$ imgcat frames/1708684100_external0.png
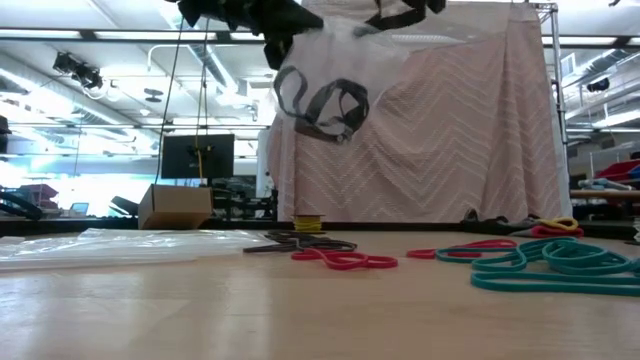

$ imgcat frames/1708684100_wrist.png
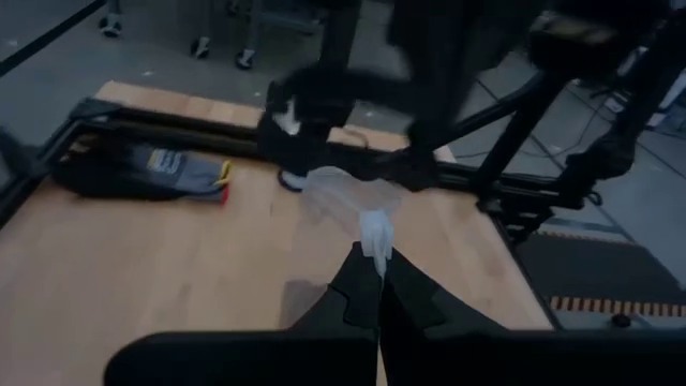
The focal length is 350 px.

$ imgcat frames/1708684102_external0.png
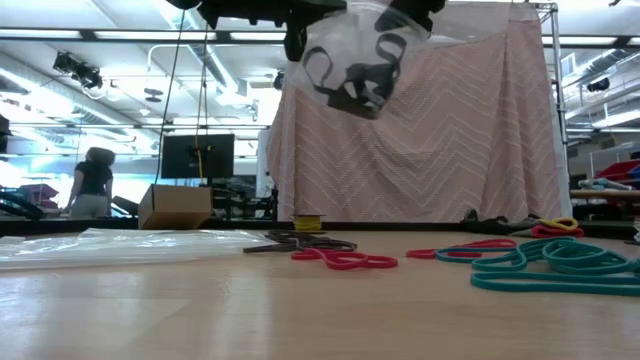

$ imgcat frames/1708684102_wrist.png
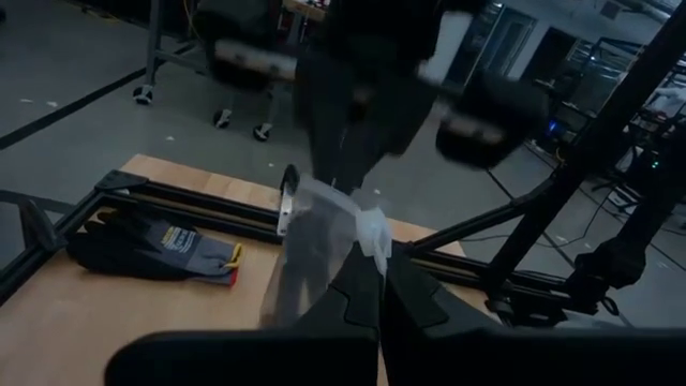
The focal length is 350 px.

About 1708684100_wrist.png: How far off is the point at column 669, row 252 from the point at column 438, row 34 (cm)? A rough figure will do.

around 290 centimeters

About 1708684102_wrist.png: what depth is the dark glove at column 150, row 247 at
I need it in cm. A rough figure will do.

around 49 centimeters

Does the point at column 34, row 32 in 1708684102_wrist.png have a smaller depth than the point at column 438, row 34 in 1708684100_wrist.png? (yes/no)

no

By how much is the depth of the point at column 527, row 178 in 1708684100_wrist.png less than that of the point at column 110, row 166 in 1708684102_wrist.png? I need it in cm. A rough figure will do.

106 centimeters

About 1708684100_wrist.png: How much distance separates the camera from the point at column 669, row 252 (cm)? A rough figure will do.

around 219 centimeters

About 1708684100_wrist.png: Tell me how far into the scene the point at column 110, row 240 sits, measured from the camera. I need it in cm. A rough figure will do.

around 42 centimeters

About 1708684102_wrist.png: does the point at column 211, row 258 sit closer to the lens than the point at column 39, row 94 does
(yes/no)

yes

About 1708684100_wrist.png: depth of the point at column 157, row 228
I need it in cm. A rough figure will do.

around 45 centimeters

